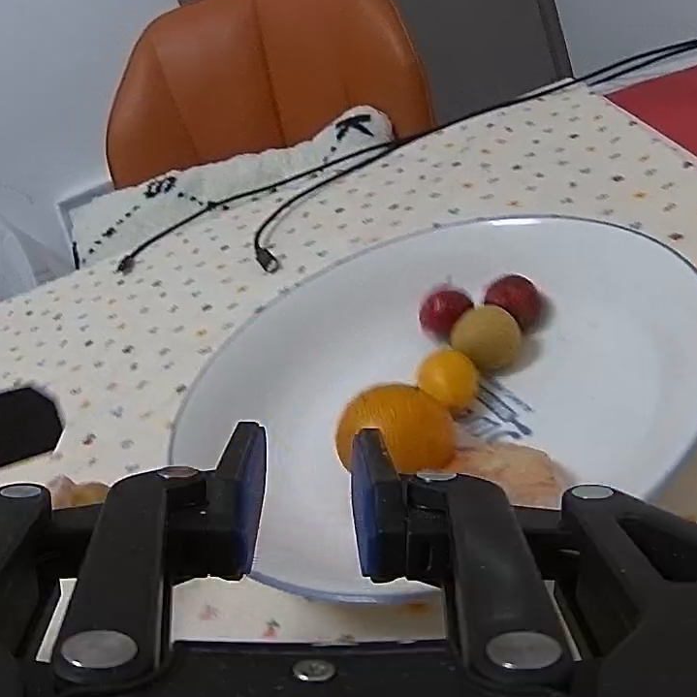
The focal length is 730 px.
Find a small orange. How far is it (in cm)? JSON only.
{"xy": [446, 373], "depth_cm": 26.4}
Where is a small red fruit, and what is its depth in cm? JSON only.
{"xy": [516, 295], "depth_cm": 29.4}
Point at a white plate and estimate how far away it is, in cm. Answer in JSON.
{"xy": [613, 387], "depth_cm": 24.7}
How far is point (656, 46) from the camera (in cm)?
126.0
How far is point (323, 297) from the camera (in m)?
0.34
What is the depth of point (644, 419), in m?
0.22
